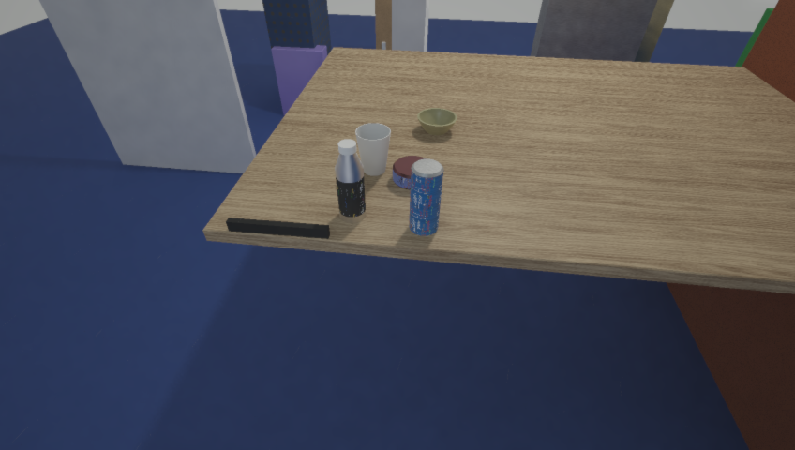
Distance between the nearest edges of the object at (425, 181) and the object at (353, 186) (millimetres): 86
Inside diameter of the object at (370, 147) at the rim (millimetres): 69
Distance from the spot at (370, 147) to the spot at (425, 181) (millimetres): 214
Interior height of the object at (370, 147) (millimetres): 85
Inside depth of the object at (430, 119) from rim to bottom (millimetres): 34
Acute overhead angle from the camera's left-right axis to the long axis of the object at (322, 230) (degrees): 6
